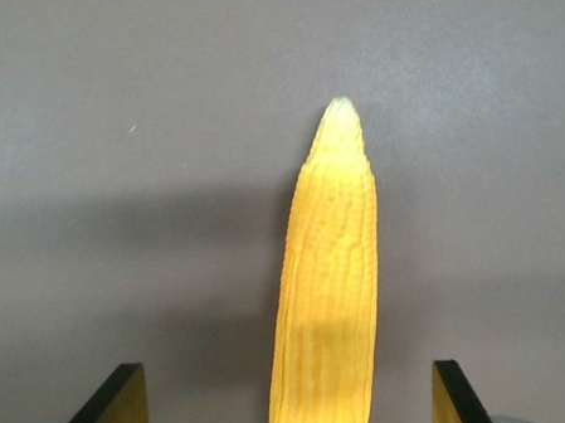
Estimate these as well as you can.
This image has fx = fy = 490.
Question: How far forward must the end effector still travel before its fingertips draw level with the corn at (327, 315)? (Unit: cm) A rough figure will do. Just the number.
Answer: 5

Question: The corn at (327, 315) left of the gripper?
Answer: No

